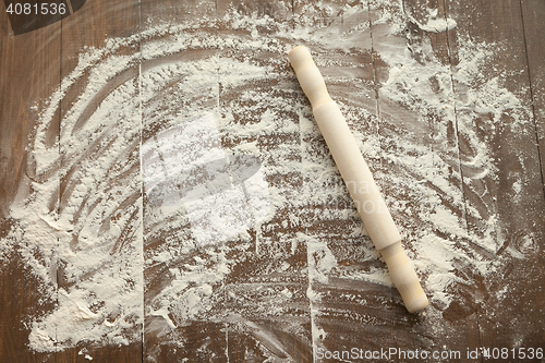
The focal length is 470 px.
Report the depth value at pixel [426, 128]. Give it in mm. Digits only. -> 689
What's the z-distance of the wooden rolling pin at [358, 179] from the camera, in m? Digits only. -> 0.641
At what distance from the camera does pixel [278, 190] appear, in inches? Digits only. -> 26.6
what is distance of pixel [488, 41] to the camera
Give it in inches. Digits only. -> 27.7
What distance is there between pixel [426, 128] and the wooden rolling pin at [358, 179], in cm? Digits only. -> 14.1
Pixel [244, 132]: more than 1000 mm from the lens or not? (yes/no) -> no
